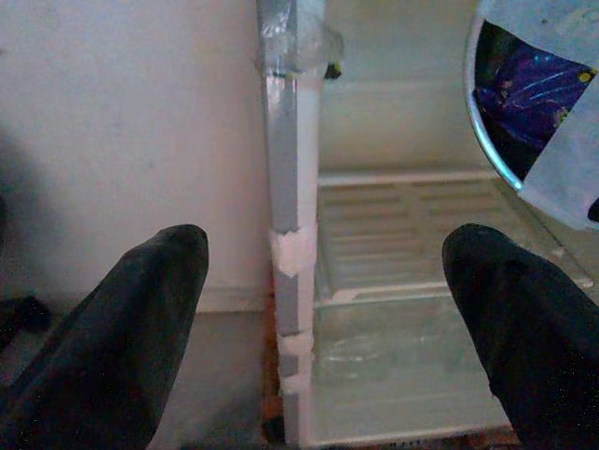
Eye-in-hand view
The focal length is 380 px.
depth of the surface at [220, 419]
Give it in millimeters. 830
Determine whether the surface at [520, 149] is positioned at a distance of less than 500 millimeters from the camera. yes
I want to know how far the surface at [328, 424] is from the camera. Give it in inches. 23.2
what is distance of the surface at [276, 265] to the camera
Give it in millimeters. 298
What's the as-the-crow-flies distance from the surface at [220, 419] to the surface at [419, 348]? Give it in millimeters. 485
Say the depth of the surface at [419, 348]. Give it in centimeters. 61.9
